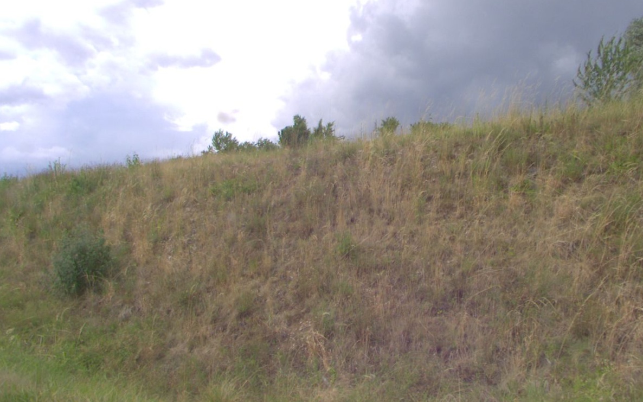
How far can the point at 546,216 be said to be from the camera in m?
7.00

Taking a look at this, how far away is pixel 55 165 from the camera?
18.5 m

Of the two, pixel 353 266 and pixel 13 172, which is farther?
pixel 13 172

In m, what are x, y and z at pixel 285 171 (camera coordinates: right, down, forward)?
(-0.72, -0.58, 11.21)

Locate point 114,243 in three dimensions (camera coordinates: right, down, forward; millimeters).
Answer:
(-4288, 864, 11334)

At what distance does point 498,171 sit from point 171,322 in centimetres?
550

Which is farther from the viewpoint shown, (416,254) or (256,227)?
(256,227)

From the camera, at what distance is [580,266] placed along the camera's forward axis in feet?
19.5

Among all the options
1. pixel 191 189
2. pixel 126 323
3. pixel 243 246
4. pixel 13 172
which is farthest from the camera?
pixel 13 172

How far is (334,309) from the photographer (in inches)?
269

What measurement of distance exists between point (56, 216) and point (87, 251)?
490cm

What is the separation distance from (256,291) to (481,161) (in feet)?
13.4

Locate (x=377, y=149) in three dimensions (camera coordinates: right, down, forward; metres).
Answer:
(1.15, -1.00, 10.84)

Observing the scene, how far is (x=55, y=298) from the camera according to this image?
32.7 feet

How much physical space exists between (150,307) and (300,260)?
8.52 feet

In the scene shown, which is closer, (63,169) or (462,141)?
(462,141)

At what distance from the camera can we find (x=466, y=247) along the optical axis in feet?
23.1

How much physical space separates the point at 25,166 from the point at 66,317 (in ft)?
42.1

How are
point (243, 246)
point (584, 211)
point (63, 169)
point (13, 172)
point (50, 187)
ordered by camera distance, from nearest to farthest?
1. point (584, 211)
2. point (243, 246)
3. point (50, 187)
4. point (63, 169)
5. point (13, 172)

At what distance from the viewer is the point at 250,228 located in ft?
32.3

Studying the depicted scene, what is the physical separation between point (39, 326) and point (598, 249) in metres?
8.24

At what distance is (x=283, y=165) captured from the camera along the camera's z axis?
453 inches

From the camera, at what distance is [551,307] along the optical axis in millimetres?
5533
